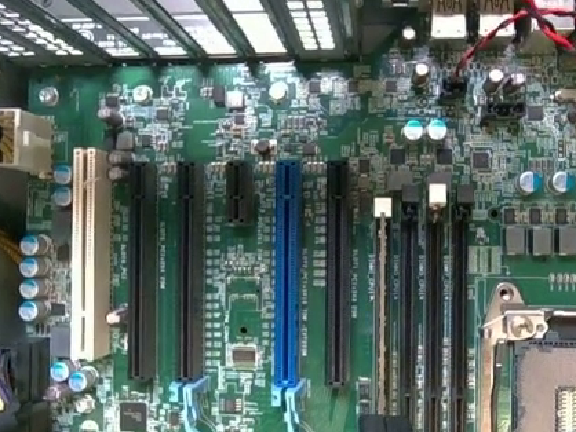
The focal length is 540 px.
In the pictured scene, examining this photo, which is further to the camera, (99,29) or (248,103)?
(248,103)

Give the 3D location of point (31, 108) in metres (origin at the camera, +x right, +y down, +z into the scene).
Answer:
(-0.111, -0.047, 0.247)

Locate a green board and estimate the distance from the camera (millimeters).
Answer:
(247, 307), 228 millimeters

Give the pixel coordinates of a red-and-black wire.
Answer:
[549,17]

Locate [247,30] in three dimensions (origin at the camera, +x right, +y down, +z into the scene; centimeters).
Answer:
(-1.5, -6.9, 20.4)

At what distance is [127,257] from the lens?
0.770ft

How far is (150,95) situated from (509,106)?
148 mm

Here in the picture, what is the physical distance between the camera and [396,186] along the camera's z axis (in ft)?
0.70

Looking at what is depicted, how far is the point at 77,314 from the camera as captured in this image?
0.22 m

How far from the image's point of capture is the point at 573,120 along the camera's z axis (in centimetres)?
20.5

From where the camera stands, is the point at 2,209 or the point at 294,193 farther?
the point at 2,209

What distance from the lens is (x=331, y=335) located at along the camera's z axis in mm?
213

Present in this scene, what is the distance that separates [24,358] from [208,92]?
0.430ft

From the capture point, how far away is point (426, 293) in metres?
0.21

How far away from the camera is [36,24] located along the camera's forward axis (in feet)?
0.66

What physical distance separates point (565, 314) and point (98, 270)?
0.19 m

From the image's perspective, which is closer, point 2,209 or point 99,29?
point 99,29

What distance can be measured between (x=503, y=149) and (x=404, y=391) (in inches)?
4.16

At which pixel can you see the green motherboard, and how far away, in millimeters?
[357, 237], 221 millimeters

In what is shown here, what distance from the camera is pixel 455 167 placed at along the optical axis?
0.22 metres
